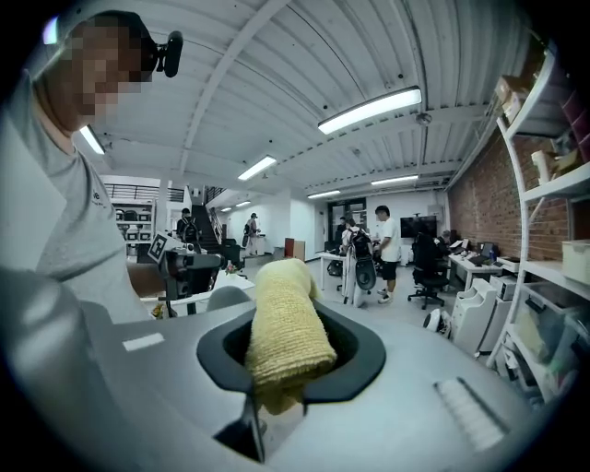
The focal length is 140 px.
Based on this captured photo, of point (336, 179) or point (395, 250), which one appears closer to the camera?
point (395, 250)

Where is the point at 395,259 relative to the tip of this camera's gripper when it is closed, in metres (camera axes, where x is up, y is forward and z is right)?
(-0.428, 1.832, 1.613)

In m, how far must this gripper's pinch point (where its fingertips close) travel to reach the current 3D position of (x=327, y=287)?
3.052

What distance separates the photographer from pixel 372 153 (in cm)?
252.7

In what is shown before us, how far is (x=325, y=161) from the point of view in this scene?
10.017ft

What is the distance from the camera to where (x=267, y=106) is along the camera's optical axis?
4.791 ft

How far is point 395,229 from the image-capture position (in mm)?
1977

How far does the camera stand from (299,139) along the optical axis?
2232mm

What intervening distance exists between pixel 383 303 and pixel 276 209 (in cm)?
418.5

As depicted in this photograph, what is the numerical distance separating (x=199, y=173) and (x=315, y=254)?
4.802m

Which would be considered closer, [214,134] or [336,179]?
[214,134]

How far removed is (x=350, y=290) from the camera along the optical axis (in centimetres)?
202.8

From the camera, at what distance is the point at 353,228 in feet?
6.778

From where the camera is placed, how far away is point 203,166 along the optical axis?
2.900m

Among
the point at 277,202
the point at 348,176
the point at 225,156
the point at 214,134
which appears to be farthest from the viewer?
the point at 277,202

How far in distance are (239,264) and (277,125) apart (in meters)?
2.824

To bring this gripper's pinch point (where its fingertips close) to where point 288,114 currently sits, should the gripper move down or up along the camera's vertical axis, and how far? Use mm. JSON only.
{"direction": "up", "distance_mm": 1668}

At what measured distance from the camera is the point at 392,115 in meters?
1.422

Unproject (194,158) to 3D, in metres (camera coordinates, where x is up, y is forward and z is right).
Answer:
(1.572, 2.467, -2.236)

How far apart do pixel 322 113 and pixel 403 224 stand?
4468 millimetres

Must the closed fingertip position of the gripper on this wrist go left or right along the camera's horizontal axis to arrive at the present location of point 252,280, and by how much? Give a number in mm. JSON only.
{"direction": "left", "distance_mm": 1060}

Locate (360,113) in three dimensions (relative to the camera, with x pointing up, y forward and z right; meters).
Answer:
(1.239, 1.157, 0.695)

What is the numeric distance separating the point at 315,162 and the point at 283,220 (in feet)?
7.422

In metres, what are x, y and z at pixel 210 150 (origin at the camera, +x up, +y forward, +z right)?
(1.582, 2.325, -1.708)

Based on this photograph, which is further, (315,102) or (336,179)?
(336,179)

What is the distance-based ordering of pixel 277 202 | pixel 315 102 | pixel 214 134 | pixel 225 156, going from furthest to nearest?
pixel 277 202 > pixel 225 156 > pixel 214 134 > pixel 315 102

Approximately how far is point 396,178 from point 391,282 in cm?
246.4
